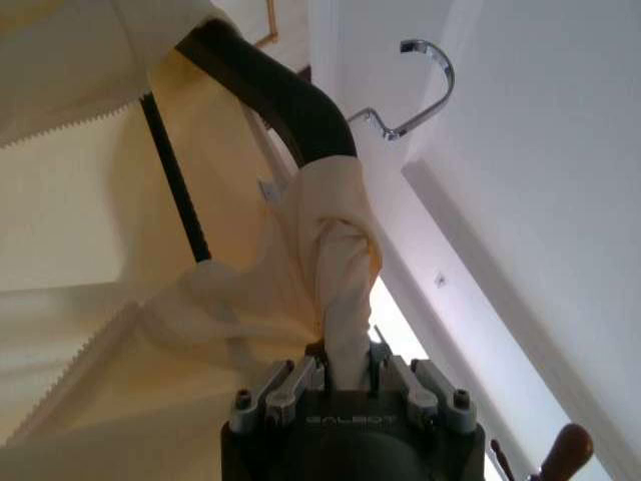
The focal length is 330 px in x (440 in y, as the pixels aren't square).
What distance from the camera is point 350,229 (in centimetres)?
18.8

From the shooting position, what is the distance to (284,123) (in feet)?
0.719

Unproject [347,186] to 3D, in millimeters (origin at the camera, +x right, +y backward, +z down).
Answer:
(14, -194, -27)

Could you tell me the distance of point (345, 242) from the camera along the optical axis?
7.36 inches

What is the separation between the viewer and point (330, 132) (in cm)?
21.5

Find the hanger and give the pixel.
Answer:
(269,90)

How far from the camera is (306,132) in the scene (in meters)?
0.215

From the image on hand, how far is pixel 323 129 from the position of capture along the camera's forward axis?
21.5cm

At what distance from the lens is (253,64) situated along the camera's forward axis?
9.21 inches

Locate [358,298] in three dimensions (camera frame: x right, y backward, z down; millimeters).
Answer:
(19, -180, 21)

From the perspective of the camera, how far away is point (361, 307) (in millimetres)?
180
